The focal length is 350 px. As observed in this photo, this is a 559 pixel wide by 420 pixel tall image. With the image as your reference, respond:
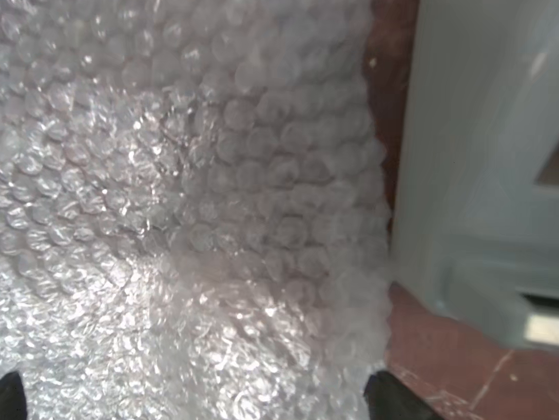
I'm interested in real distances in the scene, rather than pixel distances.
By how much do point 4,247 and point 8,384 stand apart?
7.4 centimetres

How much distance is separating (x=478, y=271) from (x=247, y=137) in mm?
74

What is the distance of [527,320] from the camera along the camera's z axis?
94mm

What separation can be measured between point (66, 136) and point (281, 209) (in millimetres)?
86

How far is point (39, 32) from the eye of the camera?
109 millimetres

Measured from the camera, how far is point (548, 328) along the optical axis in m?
0.094

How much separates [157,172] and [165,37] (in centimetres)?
4.5

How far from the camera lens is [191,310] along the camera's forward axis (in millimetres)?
136

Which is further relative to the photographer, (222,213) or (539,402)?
(539,402)

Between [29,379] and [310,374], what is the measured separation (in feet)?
0.412

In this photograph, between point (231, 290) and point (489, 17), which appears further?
point (231, 290)

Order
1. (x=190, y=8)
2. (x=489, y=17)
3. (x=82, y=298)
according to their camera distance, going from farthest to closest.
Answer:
(x=82, y=298), (x=190, y=8), (x=489, y=17)

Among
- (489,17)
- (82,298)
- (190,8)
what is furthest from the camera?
(82,298)

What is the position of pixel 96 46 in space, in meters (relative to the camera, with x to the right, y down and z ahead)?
(-0.066, -0.055, 0.111)

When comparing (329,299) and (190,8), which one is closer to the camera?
(190,8)

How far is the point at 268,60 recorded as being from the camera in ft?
0.386

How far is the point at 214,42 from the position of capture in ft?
0.376

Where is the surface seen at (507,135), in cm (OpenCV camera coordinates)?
(4.8, -1.6, 9.1)

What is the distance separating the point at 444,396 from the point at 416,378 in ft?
0.037

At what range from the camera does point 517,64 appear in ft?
0.273

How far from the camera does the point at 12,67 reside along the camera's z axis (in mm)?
110

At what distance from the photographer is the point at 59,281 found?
131 millimetres

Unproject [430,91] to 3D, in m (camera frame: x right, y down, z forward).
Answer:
(0.041, -0.032, 0.110)
